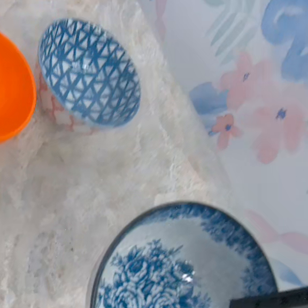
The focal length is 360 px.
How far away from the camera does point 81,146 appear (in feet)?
1.32

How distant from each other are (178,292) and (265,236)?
14.91 inches

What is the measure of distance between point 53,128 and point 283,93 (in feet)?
1.05

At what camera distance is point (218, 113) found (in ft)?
2.07

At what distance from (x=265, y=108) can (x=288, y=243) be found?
177 mm

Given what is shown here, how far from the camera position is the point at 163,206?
0.722 feet

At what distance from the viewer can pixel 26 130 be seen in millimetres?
361

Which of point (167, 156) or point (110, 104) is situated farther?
point (167, 156)

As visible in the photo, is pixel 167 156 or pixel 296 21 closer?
pixel 167 156

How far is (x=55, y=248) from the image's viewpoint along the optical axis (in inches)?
12.81

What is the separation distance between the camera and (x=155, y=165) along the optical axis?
1.534ft

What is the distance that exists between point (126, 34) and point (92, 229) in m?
0.28

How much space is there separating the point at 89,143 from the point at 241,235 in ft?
0.71

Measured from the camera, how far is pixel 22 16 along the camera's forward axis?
16.74 inches

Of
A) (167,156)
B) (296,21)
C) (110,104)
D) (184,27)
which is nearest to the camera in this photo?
(110,104)

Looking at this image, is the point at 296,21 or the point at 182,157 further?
the point at 296,21

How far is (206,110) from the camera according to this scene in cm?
64.2

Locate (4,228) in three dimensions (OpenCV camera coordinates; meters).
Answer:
(-0.129, 0.060, 0.298)

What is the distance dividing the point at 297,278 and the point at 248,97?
24.6 centimetres

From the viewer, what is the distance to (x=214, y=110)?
24.99 inches

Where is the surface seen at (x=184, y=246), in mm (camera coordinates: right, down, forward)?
(18, 56, 250)

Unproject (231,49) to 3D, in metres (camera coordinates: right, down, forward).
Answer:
(0.092, -0.130, 0.609)

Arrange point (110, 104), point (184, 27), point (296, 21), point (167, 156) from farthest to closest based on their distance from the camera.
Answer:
point (184, 27) → point (296, 21) → point (167, 156) → point (110, 104)
